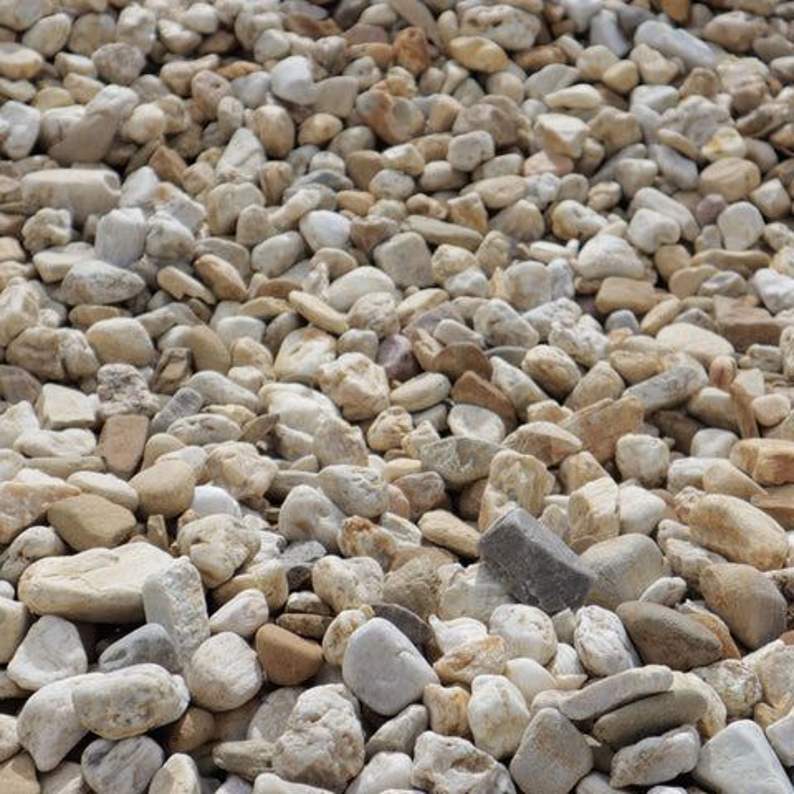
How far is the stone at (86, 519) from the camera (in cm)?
102.1
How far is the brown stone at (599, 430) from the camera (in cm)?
113.4
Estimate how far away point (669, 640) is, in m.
0.980
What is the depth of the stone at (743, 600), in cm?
100.1
